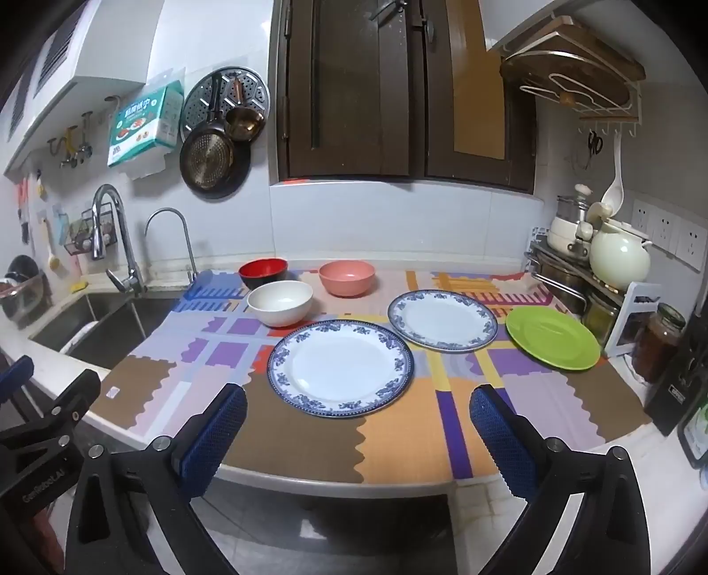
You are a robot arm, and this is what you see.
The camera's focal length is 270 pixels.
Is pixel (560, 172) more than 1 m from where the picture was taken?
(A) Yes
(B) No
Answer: (B) No
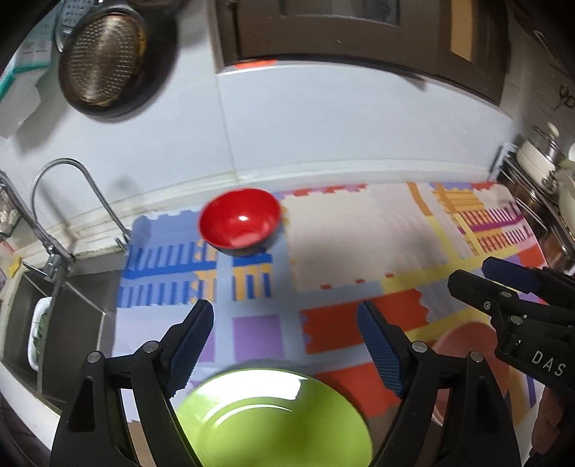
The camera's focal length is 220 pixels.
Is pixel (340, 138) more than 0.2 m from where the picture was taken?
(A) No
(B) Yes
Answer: (B) Yes
